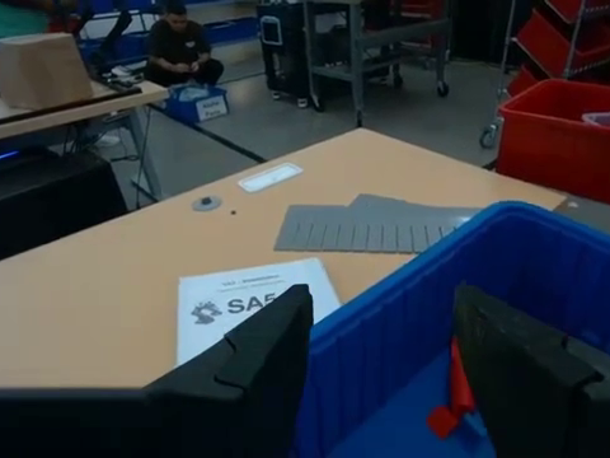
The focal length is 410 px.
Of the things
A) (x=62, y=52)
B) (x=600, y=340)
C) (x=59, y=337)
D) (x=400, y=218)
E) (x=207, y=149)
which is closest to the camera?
(x=600, y=340)

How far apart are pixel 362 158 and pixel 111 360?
847mm

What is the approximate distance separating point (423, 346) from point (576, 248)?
0.764ft

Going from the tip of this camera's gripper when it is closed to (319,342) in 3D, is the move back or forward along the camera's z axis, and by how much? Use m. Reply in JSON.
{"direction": "forward", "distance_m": 0.286}

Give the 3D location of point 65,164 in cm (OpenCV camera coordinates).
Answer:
(-97.0, -26.1, 177.6)

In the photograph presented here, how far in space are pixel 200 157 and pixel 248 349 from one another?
10.604 ft

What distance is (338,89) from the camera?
4.186 m

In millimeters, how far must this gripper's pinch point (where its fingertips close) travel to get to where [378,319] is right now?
340

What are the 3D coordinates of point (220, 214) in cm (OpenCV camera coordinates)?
(-20.3, -3.5, 103.1)

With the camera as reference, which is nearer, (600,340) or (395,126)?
(600,340)

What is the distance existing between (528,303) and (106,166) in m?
1.666

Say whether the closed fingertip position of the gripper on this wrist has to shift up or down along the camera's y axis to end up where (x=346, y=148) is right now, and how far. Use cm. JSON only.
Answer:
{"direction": "up", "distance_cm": 27.7}

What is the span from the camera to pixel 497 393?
79 mm

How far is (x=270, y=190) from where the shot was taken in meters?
1.121

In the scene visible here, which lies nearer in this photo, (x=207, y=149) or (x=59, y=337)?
(x=59, y=337)

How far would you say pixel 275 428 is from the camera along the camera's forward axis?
0.073 meters

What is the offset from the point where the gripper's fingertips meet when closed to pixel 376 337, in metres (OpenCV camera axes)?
(0.058, 0.100, 0.338)

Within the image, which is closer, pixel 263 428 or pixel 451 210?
pixel 263 428

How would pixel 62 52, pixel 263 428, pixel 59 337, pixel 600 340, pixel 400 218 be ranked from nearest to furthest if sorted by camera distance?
pixel 263 428 → pixel 600 340 → pixel 59 337 → pixel 400 218 → pixel 62 52

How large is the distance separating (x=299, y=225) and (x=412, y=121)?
8.922 feet

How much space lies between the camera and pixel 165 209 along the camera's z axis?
1.080 metres

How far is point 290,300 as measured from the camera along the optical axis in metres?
0.095

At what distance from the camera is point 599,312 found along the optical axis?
1.595ft

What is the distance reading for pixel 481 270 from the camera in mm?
554

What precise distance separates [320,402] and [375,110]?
3.547 metres

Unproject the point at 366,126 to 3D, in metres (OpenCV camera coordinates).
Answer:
(0.515, -0.844, 3.371)

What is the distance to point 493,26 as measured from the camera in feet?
14.500
